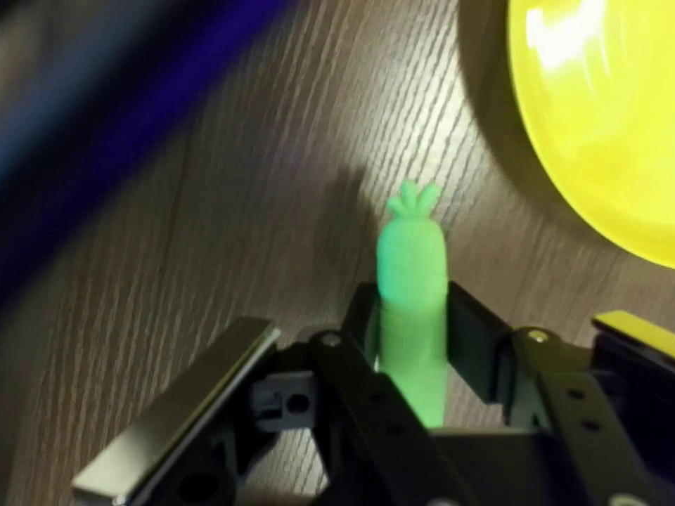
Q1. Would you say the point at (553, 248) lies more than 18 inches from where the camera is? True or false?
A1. false

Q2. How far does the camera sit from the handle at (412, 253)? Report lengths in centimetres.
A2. I'd say 15.1 centimetres.

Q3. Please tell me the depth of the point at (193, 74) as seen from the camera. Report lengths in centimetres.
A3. Close to 16.9 centimetres.

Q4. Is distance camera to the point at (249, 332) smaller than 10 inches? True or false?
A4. true

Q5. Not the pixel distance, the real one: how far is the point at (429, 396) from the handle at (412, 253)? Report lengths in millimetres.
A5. Approximately 60 millimetres.

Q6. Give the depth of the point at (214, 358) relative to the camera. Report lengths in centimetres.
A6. It's 11.2 centimetres away.

